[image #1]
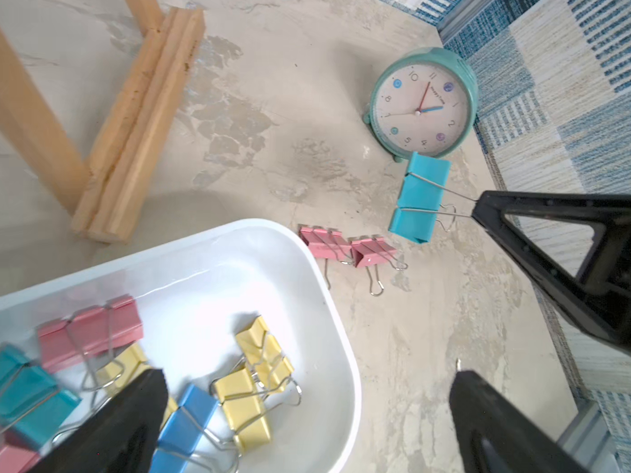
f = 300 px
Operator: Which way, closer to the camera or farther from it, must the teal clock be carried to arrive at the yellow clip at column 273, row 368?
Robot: closer
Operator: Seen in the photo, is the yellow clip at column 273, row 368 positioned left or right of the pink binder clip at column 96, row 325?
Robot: right
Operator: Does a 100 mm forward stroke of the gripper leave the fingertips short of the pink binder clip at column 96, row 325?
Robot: No.
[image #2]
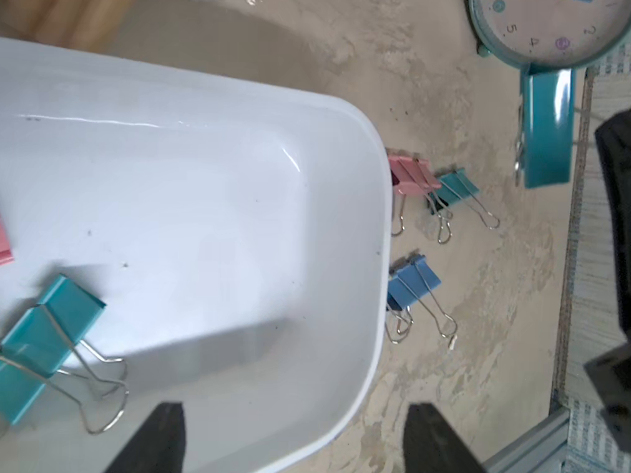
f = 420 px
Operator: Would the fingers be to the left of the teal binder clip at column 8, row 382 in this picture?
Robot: No.
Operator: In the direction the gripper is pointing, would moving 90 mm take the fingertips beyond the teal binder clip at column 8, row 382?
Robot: Yes.
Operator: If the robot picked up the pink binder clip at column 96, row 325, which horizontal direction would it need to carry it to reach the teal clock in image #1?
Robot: right
